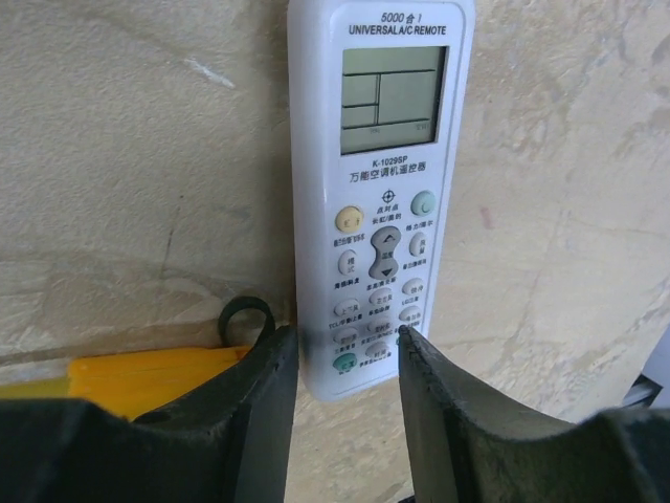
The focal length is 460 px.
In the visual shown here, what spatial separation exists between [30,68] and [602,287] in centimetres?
29.6

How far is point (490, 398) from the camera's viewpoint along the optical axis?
0.08m

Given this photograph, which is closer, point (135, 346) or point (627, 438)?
point (627, 438)

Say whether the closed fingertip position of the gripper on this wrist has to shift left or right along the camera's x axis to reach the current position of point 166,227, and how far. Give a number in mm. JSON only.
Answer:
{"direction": "left", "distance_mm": 50}

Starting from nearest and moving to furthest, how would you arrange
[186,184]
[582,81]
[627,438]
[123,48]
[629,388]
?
[627,438] → [123,48] → [186,184] → [582,81] → [629,388]

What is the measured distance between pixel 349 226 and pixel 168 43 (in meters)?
0.06

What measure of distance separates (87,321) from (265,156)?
67 millimetres

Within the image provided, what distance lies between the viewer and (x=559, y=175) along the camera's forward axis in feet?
0.65

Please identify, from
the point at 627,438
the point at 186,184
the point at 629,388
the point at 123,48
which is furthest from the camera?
the point at 629,388

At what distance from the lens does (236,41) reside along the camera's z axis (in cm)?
11.2

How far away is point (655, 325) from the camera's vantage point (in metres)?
0.35

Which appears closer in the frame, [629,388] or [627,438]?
[627,438]

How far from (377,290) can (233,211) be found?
0.05 metres

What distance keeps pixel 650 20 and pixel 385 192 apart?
0.492 feet

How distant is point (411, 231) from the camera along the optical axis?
138mm

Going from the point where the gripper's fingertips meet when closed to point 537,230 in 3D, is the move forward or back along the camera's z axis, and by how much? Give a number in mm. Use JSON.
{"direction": "forward", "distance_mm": 62}

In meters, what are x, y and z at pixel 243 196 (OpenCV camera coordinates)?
(-0.026, -0.016, 0.132)

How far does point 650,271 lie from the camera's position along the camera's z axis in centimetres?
29.9

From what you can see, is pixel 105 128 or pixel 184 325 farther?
pixel 184 325

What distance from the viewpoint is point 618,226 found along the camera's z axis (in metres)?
0.25

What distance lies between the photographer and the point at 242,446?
0.07 meters

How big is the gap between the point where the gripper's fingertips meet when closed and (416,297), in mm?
27

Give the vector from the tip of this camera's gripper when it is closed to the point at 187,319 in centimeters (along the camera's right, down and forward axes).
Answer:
(-5.0, -0.7, -0.6)

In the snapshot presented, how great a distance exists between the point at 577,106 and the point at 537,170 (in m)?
0.03

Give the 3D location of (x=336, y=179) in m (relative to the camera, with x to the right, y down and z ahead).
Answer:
(0.001, -0.019, 0.118)

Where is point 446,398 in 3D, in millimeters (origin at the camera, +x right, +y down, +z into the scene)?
(21, 27, 83)

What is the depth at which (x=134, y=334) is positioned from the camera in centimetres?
13.6
